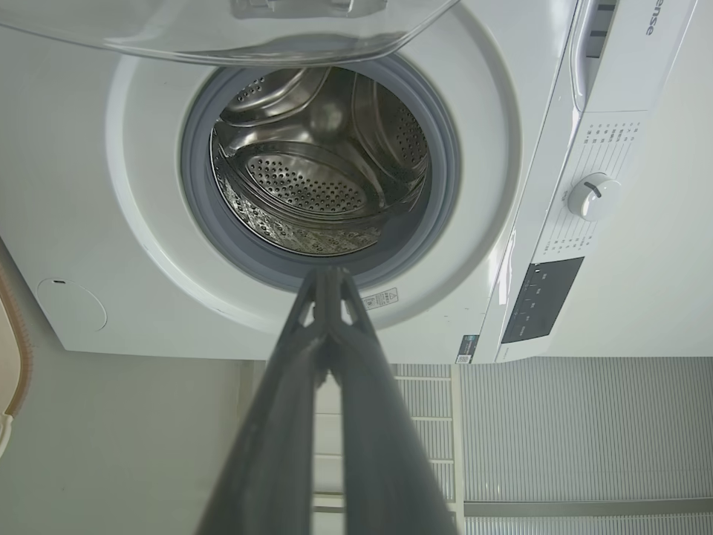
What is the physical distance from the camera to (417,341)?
579 mm

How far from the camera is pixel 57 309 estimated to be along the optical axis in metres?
0.550

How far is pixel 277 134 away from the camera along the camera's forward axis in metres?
0.790

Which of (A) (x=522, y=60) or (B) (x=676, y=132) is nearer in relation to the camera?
(A) (x=522, y=60)

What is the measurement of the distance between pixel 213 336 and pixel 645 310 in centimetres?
72.1

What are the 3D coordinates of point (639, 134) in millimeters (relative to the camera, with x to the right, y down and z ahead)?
(328, -155, 428)

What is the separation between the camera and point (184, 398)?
1.133 m

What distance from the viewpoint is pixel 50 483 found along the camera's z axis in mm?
615

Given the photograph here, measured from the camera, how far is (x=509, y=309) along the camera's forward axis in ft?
1.845

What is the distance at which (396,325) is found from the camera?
559mm

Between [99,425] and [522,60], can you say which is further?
[99,425]

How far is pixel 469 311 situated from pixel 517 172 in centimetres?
21.3

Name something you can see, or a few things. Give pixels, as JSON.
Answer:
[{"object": "bowl", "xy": [196, 30]}]

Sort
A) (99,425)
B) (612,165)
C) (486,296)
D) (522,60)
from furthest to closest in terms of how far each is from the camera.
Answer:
(99,425)
(486,296)
(612,165)
(522,60)

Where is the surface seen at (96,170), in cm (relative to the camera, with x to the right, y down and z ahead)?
(-31.7, -11.9, 42.1)

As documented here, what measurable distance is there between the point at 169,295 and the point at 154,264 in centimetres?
5.4

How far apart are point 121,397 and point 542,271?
2.993 feet

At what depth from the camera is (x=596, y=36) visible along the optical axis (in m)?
0.359
